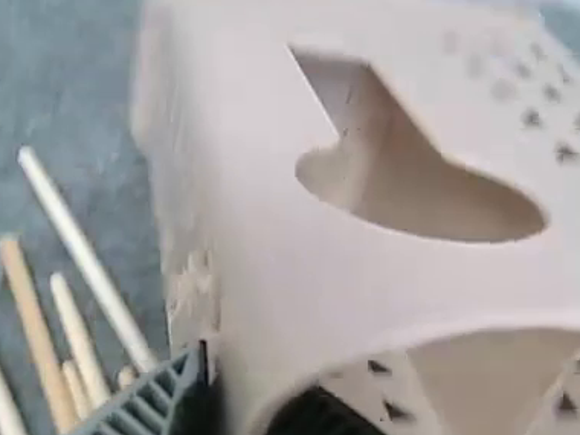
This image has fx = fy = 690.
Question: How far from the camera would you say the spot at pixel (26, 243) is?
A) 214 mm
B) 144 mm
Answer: A

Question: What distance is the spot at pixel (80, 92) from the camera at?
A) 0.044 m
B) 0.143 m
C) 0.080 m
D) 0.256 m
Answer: D

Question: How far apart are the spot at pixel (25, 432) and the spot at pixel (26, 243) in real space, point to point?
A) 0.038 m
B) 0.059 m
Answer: B

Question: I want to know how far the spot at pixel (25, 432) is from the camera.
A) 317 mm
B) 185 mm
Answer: B

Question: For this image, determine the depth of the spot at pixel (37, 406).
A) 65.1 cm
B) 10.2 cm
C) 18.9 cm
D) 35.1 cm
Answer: C

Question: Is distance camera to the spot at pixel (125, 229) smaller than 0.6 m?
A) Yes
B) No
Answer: A

